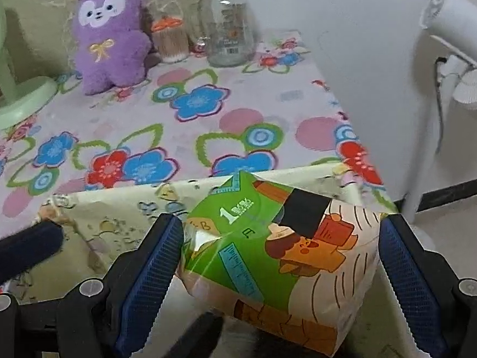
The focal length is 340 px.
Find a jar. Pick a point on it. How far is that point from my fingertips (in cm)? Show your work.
Where the fingertips would meet: at (283, 225), depth ≈ 12.9 cm
Jar: at (226, 20), depth ≈ 48.6 cm
Forward = object depth − fingertip depth = 48.6 − 12.9 = 35.7 cm
Right of the fingertips ≈ -8.2 cm
Down from the fingertips ≈ -20.5 cm
Distance = √(forward² + right² + down²) = √(35.7² + (-8.2)² + (-20.5)²) = 42.0 cm
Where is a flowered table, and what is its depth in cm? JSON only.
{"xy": [229, 108], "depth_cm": 43.2}
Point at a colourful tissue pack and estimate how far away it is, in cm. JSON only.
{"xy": [283, 250], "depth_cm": 10.9}
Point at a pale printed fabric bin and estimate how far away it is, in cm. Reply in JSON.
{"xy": [103, 223], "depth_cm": 18.9}
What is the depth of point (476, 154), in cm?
101.6
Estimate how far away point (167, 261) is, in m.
0.100
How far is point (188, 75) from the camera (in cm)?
52.5
